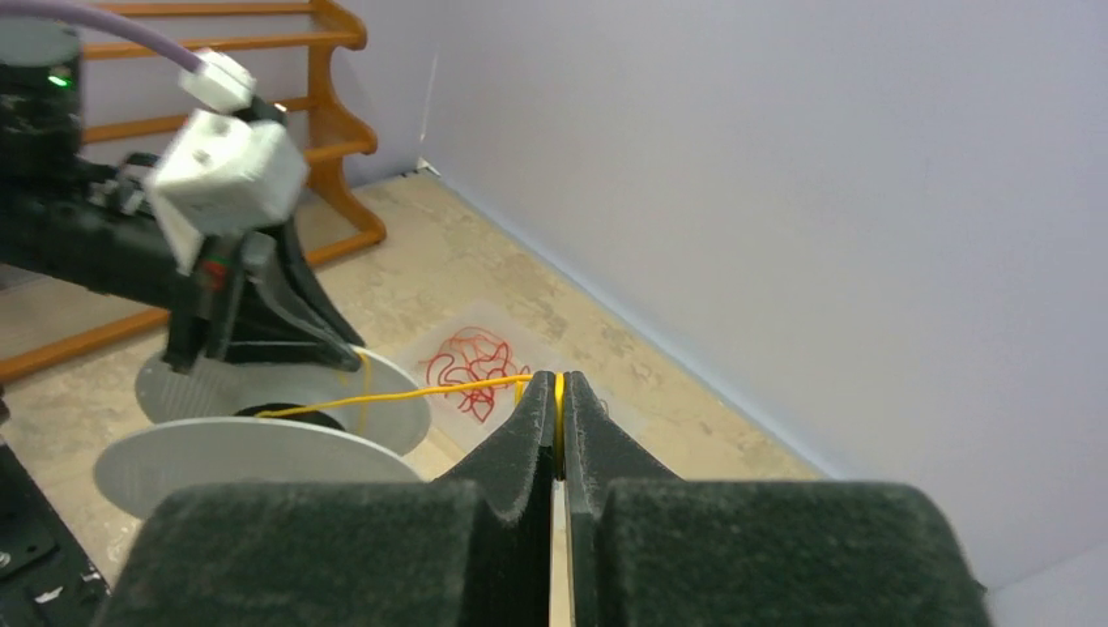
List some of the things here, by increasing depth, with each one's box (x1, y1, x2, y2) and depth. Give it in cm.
red string: [421, 327, 530, 423]; 78.6 cm
clear plastic tray: [395, 300, 643, 452]; 81.6 cm
wooden shelf rack: [0, 0, 387, 383]; 83.9 cm

